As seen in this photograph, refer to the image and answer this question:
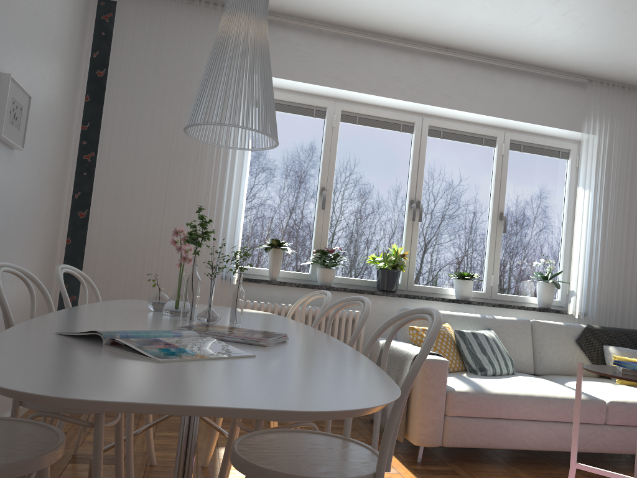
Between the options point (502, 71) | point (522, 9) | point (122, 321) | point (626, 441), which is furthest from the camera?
point (502, 71)

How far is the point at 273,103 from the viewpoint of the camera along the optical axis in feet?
5.55

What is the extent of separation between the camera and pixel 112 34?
3907 mm

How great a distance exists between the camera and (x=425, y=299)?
429 cm

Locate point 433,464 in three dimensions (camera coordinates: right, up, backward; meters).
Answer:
(0.65, -1.22, -3.12)

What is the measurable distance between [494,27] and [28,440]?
12.7 ft

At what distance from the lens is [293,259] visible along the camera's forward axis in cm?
437

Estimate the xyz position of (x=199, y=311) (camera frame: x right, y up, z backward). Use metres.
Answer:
(-0.53, -0.28, -2.48)

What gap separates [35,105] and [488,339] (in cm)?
309

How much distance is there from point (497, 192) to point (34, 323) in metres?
4.05

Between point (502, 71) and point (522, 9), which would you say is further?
point (502, 71)

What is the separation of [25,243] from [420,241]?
293 cm

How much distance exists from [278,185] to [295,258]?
0.59 metres

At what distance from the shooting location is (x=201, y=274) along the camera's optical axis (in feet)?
12.8

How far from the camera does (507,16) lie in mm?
3796

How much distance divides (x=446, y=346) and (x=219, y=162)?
79.9 inches

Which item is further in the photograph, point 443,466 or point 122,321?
point 443,466

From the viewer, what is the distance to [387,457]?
1326mm

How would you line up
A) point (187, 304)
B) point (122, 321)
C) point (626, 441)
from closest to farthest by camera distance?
point (122, 321) < point (187, 304) < point (626, 441)

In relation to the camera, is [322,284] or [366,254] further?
[366,254]

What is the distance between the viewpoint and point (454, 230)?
4.67 meters

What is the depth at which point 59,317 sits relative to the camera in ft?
5.43

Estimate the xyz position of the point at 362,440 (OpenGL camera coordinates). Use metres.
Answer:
(0.28, -1.20, -3.45)
